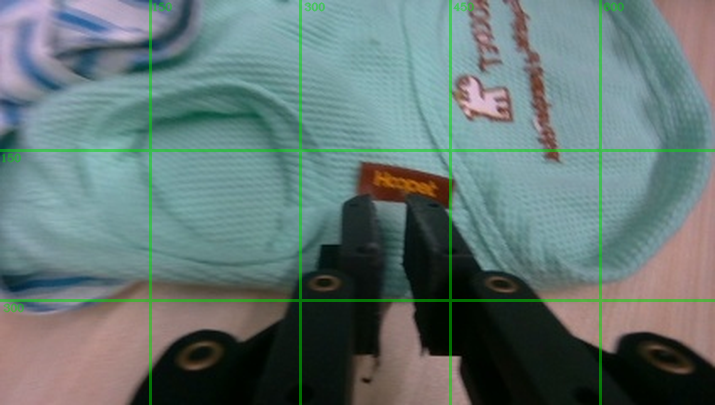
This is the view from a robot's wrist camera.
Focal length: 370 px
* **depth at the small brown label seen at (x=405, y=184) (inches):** 4.2
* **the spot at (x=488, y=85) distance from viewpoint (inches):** 5.8
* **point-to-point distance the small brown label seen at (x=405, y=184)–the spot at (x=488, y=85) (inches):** 2.7
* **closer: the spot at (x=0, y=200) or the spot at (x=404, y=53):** spot at (x=0, y=200)
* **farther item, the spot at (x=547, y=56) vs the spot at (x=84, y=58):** spot at (x=547, y=56)
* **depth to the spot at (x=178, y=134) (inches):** 4.6
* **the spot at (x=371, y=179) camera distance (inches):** 4.2
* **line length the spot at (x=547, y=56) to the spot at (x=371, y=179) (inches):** 4.2
